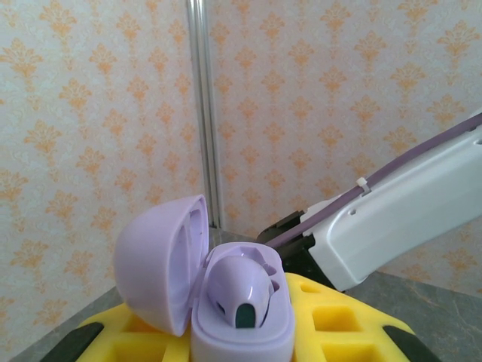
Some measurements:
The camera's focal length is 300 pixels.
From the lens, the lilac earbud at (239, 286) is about 5.5 cm away.
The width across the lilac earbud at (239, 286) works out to 1.3 cm.
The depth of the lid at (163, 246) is 5.3 cm.
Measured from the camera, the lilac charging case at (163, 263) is 5.2 cm away.
